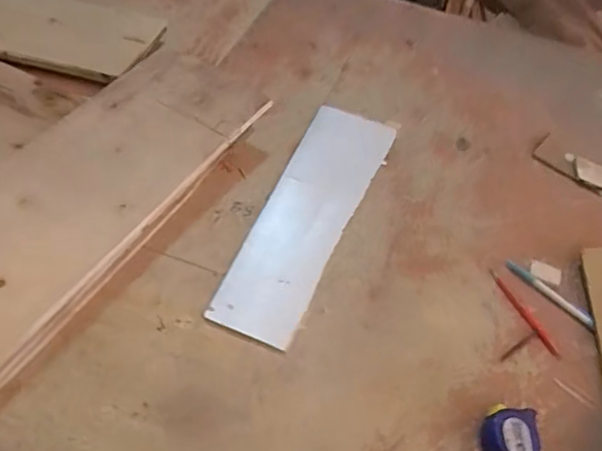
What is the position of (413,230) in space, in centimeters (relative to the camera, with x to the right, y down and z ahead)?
(15.6, 0.7, 71.9)

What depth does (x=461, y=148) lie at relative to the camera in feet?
2.81

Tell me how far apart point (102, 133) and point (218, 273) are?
24.8 centimetres

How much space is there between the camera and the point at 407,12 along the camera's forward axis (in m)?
1.07

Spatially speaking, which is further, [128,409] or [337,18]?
[337,18]

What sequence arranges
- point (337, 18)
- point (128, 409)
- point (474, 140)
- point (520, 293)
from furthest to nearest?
point (337, 18) > point (474, 140) > point (520, 293) > point (128, 409)

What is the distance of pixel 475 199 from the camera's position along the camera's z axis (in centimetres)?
76.4

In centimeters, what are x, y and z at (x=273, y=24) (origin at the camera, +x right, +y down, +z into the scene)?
(-5.2, -38.9, 100.4)

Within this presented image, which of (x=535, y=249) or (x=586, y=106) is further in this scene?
(x=586, y=106)

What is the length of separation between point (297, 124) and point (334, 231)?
232mm

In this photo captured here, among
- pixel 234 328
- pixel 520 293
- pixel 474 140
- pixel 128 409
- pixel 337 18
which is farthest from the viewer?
pixel 337 18

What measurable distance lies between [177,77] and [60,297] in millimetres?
398

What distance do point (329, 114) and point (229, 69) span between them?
0.656ft

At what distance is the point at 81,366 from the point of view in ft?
1.81

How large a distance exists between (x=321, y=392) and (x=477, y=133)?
1.821 feet

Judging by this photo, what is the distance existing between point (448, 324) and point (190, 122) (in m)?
0.45

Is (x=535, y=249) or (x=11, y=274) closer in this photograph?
(x=11, y=274)

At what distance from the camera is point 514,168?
83.2 cm

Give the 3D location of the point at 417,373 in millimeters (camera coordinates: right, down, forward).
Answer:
(133, 169, 590)

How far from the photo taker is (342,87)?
90.5 cm

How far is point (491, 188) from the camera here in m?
0.79

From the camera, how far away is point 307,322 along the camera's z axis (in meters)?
0.61

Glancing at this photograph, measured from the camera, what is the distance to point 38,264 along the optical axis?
56.4cm
